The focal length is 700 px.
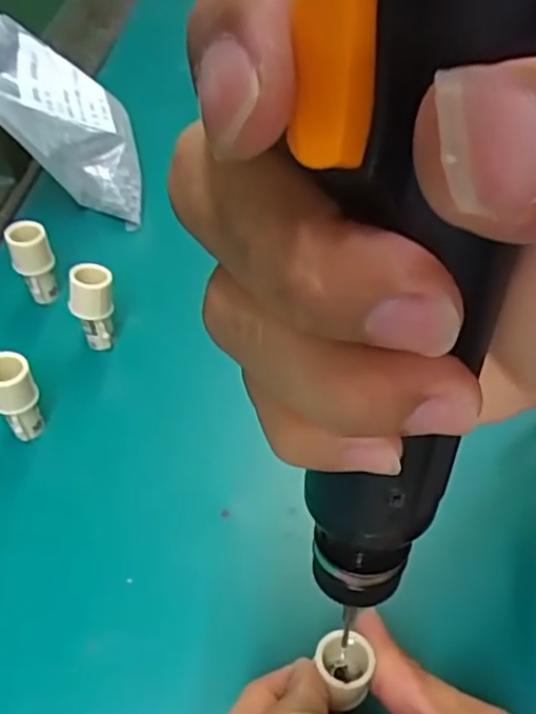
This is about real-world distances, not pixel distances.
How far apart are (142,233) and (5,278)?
0.262ft

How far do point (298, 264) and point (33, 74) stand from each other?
14.57 inches

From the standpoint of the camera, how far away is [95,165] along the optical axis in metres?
0.417

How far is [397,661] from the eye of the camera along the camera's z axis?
8.31 inches

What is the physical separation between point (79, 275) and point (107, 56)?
0.305 meters

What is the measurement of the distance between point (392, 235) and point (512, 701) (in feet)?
0.664

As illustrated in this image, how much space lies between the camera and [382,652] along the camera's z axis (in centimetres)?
21.3

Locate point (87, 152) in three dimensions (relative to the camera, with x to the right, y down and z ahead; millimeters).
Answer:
(-99, -111, 409)

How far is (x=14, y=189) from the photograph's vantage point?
444mm

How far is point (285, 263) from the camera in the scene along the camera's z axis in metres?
0.103

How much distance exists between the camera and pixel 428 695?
0.658ft

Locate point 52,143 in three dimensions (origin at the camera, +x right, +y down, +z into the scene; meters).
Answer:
(-0.113, -0.110, 0.391)

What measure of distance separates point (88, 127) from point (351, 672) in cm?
31.6

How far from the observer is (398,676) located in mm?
207

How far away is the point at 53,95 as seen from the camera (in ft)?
1.351

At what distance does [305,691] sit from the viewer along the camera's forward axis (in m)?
0.194

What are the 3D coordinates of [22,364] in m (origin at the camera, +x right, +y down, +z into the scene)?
(-0.102, 0.004, 0.301)

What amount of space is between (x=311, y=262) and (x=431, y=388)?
0.100ft
